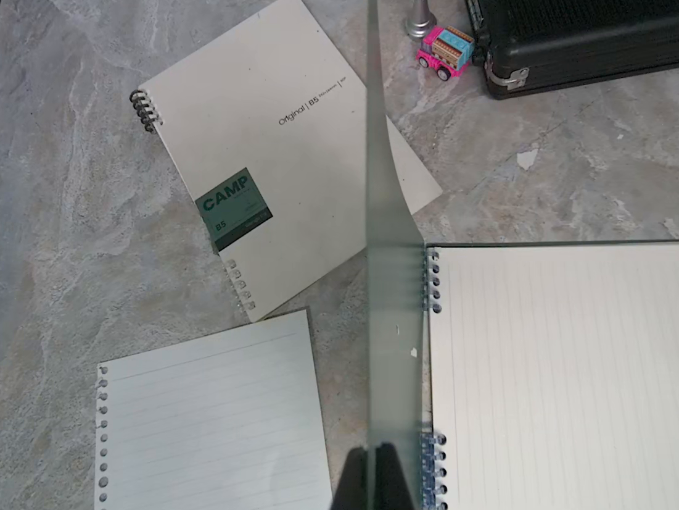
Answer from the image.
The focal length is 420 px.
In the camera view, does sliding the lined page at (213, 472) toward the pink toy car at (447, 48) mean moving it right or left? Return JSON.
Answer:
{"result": "right"}
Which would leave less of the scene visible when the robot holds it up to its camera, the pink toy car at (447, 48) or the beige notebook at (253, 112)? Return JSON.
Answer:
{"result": "the beige notebook"}
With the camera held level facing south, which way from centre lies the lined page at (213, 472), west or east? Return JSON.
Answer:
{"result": "east"}
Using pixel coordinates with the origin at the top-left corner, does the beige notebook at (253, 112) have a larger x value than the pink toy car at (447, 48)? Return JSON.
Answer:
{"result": "no"}
